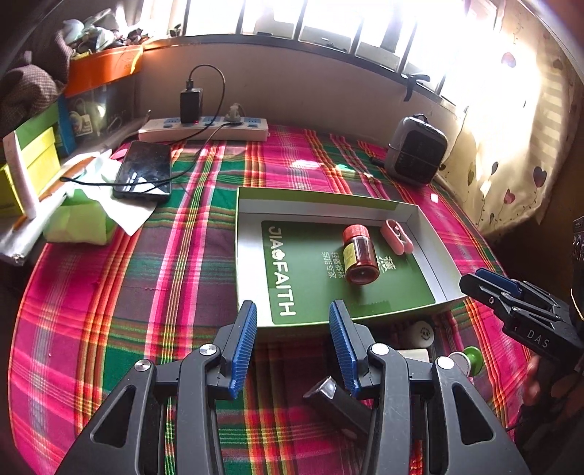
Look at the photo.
Query: So to get the black block at (336, 402) to the box at (420, 216), are we moving it closer to the camera or farther from the camera? Answer in JSON.
Result: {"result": "farther"}
Query: Imagine sliding the box at (420, 216) to where the pink clip at (396, 236) is: how far left/right, up/down and forward/back does it go, by the camera's axes? Measure in cm. Count right and down and forward as positive. Answer in JSON.
Result: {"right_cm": -5.2, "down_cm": 3.0, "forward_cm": -2.4}
Query: Which is it in the photo: is the bottle up or down from the white disc? Answer in JSON.
Result: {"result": "up"}
Query: Compared with the white disc, is the black block at (336, 402) closer to the camera or farther from it? Answer in JSON.
Result: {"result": "closer"}
Query: Is the bottle narrow enough to fit between gripper fingers that open to 7 cm? Answer in JSON.
Result: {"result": true}
Query: What camera-frame translation would place the bottle at (360, 256) exactly where the black block at (336, 402) is (left/right, up/down, forward/back)? Measure in cm. Positive means right and down and forward. Answer in JSON.
Result: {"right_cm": -3.2, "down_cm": 8.9, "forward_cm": -7.5}
